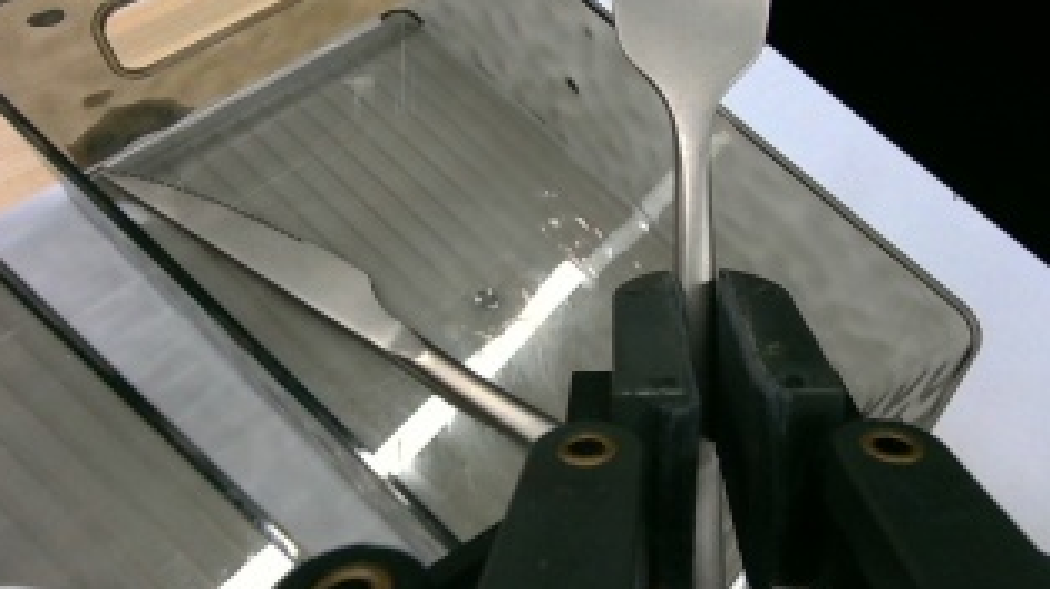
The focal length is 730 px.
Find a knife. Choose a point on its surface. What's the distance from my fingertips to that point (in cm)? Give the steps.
Where the fingertips would meet: pixel (696, 330), depth ≈ 11.4 cm
Knife: pixel (292, 262), depth ≈ 25.3 cm
Forward = object depth − fingertip depth = 25.3 − 11.4 = 13.9 cm
Right of the fingertips ≈ -12.9 cm
Down from the fingertips ≈ -1.4 cm
Straight-line distance = √(forward² + right² + down²) = √(13.9² + (-12.9)² + (-1.4)²) = 19.0 cm
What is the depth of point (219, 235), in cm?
25.1
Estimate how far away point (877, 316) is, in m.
0.251
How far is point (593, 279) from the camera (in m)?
0.283
